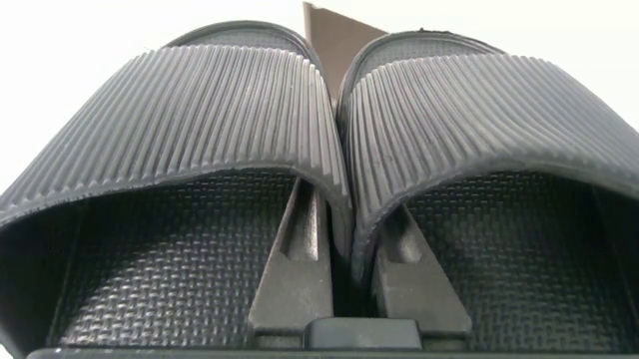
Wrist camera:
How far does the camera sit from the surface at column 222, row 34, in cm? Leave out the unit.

14.5

